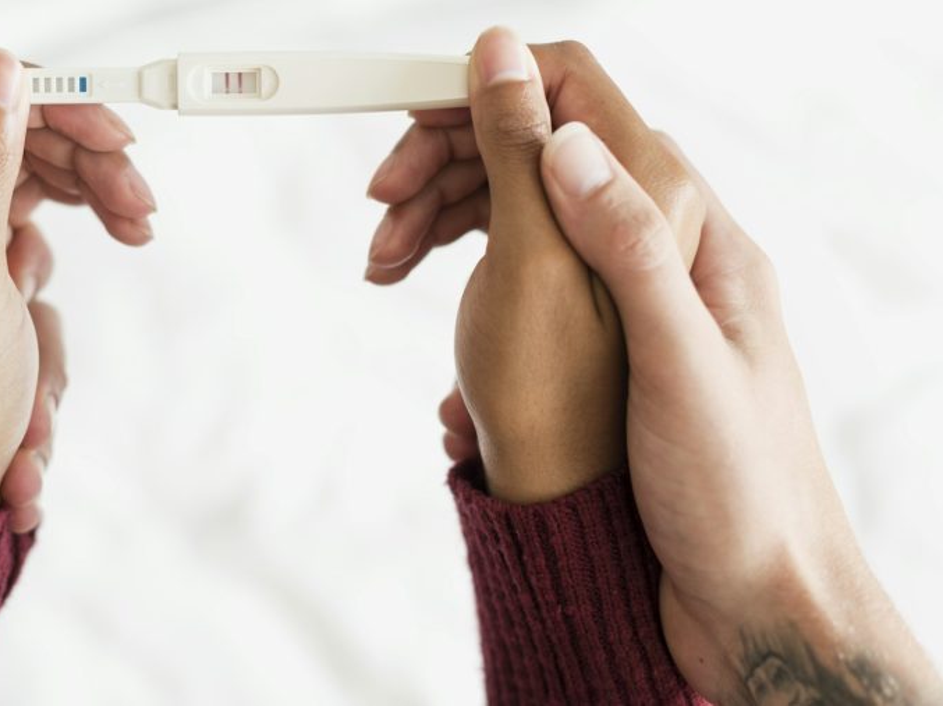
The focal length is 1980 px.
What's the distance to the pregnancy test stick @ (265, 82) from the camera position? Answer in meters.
Approximately 0.541 m.
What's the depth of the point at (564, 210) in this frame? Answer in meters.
The camera is 0.514 m from the point at (564, 210).
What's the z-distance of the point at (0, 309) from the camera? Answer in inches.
Around 21.0 in.
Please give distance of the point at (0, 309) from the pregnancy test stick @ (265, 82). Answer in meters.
That's roughly 0.095 m.
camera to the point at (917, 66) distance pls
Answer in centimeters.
It's roughly 66.3 cm from the lens.
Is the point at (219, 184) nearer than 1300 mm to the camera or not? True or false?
True
